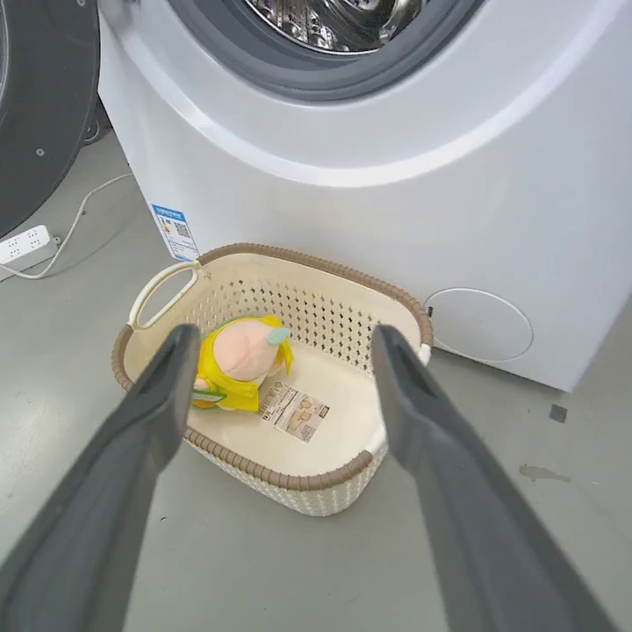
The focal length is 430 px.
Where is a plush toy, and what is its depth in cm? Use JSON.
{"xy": [245, 348], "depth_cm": 44.4}
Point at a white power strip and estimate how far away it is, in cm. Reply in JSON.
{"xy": [26, 248], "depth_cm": 88.5}
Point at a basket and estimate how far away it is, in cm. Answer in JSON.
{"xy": [299, 459], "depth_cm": 49.0}
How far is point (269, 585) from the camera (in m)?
0.42
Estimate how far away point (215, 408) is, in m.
0.54
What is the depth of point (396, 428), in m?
0.09
